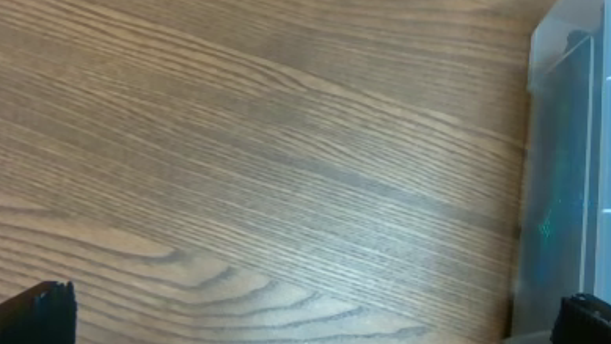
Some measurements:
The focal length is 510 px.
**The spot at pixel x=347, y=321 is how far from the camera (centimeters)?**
approximately 36.1 cm

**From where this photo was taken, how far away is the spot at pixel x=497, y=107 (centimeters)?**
approximately 42.1 cm

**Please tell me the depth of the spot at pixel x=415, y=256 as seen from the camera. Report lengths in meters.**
approximately 0.379 m

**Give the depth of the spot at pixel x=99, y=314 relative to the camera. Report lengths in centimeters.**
approximately 34.4 cm

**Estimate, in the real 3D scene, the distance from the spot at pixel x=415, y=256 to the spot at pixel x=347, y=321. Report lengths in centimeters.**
approximately 6.8 cm

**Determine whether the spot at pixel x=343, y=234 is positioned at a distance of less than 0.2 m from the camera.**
no

